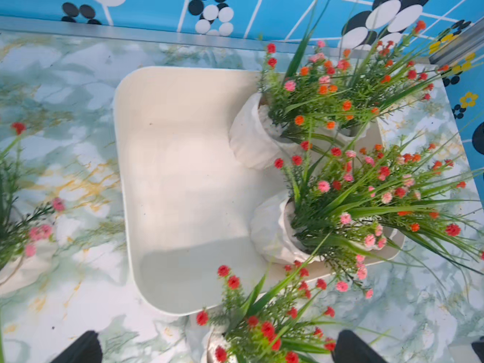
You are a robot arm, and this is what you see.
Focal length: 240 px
(1) Trimming one side off the image so that the potted gypsophila located at 377,190 stays in, which side goes, the left or right?
Solution: left
(2) Suppose a fan blew on the potted gypsophila located at 377,190 from the side that faces the centre of the picture. Which way would it get pushed, right or left?
Solution: right
